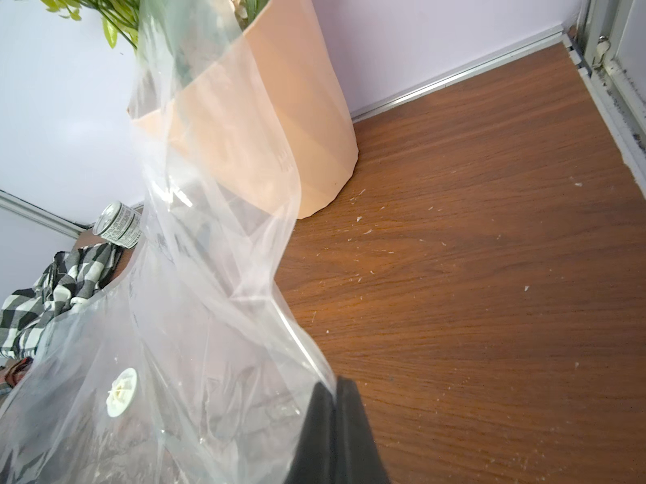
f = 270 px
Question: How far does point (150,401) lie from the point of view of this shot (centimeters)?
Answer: 30.7 centimeters

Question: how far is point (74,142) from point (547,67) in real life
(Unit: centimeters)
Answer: 78.5 centimeters

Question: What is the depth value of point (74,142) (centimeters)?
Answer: 53.2 centimeters

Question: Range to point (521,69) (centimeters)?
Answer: 33.1 centimeters

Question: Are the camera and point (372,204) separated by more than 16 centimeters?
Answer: Yes

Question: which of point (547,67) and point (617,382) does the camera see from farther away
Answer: Point (547,67)

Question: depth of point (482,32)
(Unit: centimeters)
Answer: 35.0 centimeters

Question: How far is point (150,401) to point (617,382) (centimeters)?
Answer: 41.3 centimeters

